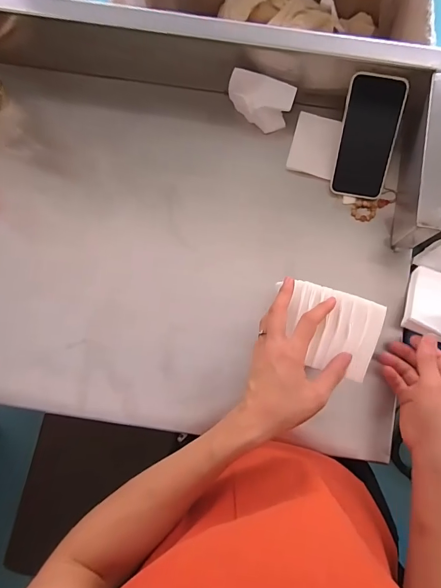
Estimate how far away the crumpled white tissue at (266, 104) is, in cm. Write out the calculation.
Edges: (227, 87), (291, 109)
Physical size ≈ 9.3 cm
Apparent size = √((291 - 227)² + (109 - 87)²) = 68 px
Focal length ≈ 370 px
Distance = focal length · physical size / apparent size = 370 · 9.3 / 68 = 50.6 cm
